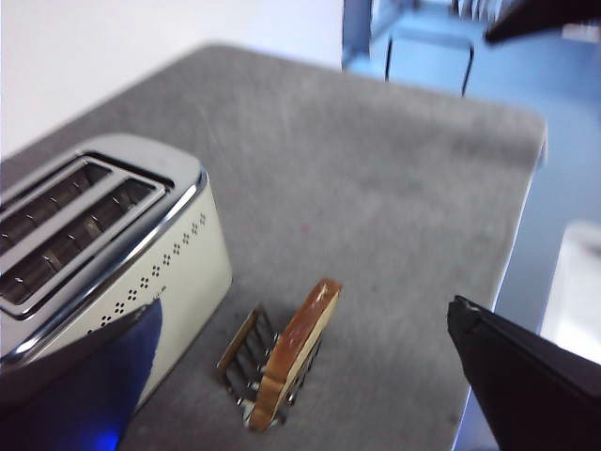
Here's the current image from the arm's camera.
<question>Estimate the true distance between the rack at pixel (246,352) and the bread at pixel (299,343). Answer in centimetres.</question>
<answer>16.9</answer>
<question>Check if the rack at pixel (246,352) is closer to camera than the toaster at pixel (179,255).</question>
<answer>no</answer>
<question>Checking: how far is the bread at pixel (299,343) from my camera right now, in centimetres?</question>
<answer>30.7</answer>
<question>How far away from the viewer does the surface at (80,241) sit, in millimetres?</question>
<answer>363</answer>
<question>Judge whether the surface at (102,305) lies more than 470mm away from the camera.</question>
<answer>no</answer>
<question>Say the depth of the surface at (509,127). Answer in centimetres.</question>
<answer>73.4</answer>
